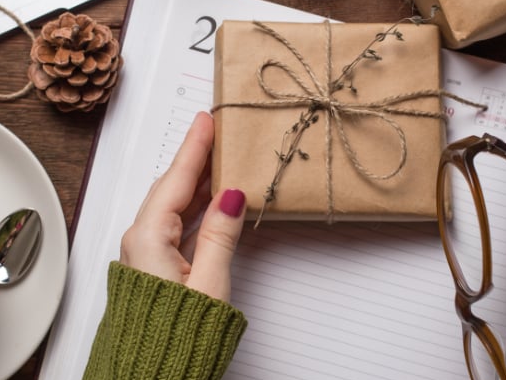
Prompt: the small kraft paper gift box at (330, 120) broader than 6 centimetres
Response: Yep.

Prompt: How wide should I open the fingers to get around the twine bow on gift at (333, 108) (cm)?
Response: 12.3 centimetres.

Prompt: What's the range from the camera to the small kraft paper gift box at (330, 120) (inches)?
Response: 17.2 inches.

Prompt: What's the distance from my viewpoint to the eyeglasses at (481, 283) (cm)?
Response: 42.6 centimetres.

